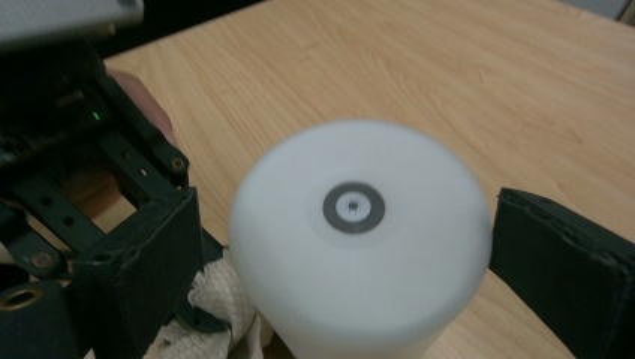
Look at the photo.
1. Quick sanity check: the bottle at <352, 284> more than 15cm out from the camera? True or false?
false
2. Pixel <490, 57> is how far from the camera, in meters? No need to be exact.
approx. 0.34m
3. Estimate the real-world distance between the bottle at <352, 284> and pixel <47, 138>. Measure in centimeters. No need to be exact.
approx. 12cm
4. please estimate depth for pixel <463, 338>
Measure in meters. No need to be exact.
approx. 0.18m
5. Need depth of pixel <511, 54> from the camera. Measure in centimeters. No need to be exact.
approx. 34cm
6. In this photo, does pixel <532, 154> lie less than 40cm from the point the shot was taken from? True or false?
true
